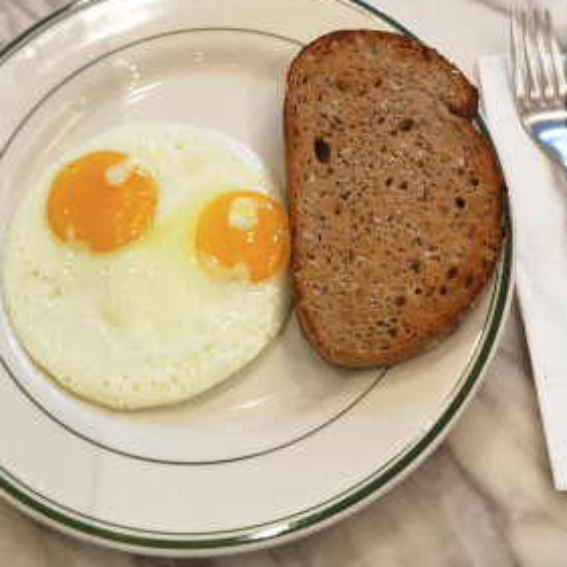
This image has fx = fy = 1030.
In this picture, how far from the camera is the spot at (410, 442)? Roughly 391 millimeters.
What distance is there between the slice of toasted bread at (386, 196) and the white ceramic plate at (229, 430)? Estimated: 118 millimeters.
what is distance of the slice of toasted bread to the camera Looks like 437 millimeters.
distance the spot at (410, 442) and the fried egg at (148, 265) Around 136 millimeters, point to point.
